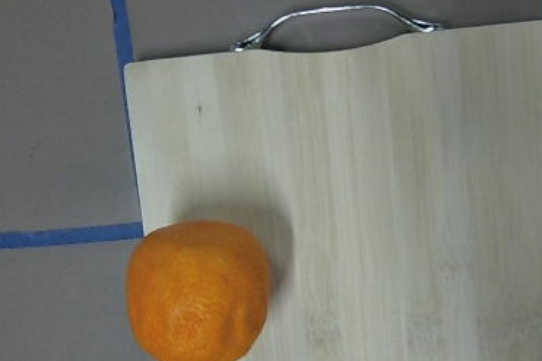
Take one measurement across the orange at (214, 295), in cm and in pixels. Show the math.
Physical size ~ 6.9 cm
Opposite edges: (127, 295), (268, 295)
Apparent size = 268 - 127 = 141 px
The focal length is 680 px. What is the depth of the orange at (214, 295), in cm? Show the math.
Depth = focal length * physical size / apparent size = 680 * 6.9 / 141 = 33.3 cm
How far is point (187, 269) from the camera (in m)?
0.324
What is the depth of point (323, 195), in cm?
37.9
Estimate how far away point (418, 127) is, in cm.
36.6
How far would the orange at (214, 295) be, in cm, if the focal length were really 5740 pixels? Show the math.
Depth = focal length * physical size / apparent size = 5740 * 6.9 / 141 = 280.9 cm
